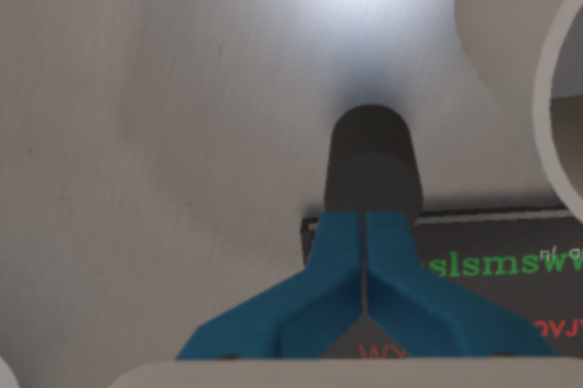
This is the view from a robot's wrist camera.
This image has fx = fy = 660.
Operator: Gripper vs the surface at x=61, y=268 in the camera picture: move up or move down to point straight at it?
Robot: down
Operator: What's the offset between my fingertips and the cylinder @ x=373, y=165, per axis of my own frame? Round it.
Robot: right 0 centimetres, up 0 centimetres, forward 4 centimetres
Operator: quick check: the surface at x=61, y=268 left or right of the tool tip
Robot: left
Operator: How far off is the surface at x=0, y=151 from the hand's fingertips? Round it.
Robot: 16 centimetres
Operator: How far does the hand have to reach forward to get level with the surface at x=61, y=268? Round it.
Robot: 8 centimetres
